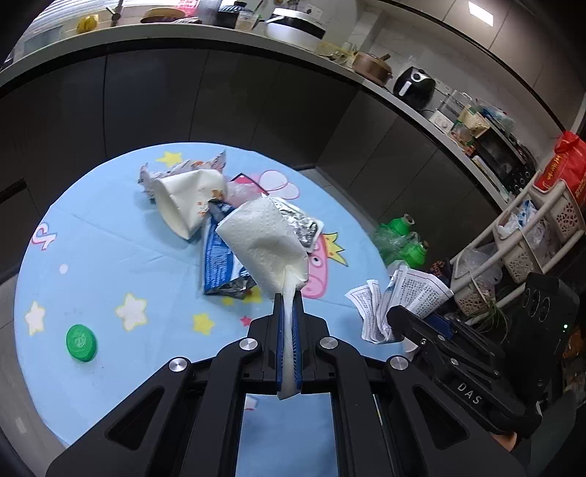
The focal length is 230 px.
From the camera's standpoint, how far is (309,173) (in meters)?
1.572

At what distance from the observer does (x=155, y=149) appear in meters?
0.329

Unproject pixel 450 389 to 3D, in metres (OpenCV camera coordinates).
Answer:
(0.096, 0.084, 0.085)

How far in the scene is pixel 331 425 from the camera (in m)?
0.181

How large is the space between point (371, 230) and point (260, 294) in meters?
1.331

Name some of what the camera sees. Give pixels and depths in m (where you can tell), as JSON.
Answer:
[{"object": "pink cartoon pig", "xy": [322, 267], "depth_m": 0.312}, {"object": "white tissue", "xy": [264, 241]}, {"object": "table", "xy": [109, 257], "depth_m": 0.200}]

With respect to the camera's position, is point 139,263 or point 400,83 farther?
point 400,83

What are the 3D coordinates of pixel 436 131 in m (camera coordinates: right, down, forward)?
(0.819, -0.633, 0.917)

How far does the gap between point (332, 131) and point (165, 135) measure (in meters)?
1.116

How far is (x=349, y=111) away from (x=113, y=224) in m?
1.478

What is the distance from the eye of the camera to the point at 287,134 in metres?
1.126

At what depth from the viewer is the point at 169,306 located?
20.4cm

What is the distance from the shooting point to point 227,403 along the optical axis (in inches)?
1.88

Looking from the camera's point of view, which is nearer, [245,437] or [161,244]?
[245,437]

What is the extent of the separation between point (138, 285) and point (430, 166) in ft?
4.537

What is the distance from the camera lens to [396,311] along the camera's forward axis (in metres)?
0.157

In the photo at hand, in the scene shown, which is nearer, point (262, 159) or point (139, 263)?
point (139, 263)

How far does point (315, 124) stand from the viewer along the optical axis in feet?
3.957
